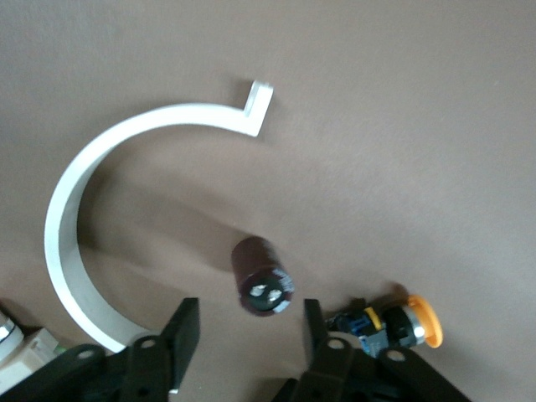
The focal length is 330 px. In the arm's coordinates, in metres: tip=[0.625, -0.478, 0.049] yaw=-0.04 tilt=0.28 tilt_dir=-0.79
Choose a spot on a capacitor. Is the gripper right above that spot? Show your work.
Capacitor: at (262, 275)
Going straight down, the gripper lands at: (248, 319)
Error right in the image ≈ 0.008 m
Error up in the image ≈ 0.024 m
Image right, in the arm's axes = (cos(yaw), sin(yaw)) = (cos(-0.04), sin(-0.04)) = (0.999, -0.040)
Image up, in the arm's axes = (-sin(yaw), cos(yaw)) = (0.040, 0.999)
Move = error right × image right + error up × image up = 0.008 × (0.999, -0.040) + 0.024 × (0.040, 0.999) = (0.009, 0.024) m
Goal = tip + move = (0.625, -0.478) + (0.009, 0.024) = (0.634, -0.454) m
Distance to move = √(0.009² + 0.024²) = 0.026 m
Lined up (within 0.02 m)? 0.026 ≥ 0.02, so no
